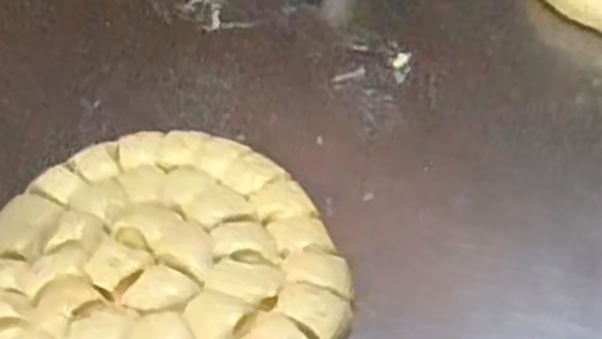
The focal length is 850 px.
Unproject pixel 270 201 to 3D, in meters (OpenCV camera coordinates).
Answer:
(-0.027, 0.029, 0.775)

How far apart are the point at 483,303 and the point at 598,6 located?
469mm

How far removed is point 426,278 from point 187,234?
0.210m

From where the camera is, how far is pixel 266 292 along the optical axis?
2.280ft

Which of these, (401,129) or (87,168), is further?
(401,129)

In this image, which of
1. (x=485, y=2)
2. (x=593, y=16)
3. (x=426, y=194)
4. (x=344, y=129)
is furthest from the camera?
(x=485, y=2)

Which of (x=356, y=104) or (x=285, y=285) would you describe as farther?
(x=356, y=104)

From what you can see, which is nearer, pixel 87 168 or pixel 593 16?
pixel 87 168

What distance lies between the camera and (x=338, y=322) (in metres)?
0.681

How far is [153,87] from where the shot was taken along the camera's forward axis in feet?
3.001

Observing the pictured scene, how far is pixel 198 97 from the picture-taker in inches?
35.86

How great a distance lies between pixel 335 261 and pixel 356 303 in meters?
0.042

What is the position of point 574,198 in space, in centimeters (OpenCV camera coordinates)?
(25.8, 2.8, 79.2)

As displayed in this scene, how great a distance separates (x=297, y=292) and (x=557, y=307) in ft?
0.710

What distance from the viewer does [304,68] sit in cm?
94.5

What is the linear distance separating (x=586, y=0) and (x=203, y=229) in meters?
0.553

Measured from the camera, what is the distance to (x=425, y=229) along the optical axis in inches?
30.03

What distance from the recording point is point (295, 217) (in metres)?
0.756

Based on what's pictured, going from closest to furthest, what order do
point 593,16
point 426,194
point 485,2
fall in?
point 426,194 → point 593,16 → point 485,2

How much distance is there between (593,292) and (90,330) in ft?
1.363

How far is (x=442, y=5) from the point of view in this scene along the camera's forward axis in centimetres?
128.8

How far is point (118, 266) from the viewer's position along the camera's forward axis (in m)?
0.722

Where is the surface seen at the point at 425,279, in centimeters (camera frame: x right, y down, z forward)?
(10.6, 9.4, 72.2)
